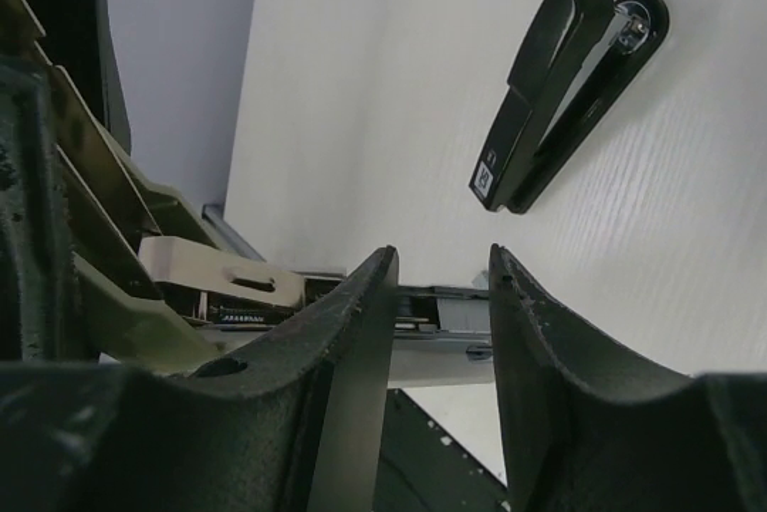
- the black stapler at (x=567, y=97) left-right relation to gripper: Right.
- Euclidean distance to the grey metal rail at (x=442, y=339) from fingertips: 2.4 cm.
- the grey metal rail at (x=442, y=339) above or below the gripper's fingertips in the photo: Below.
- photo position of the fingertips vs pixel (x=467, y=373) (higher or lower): Higher.
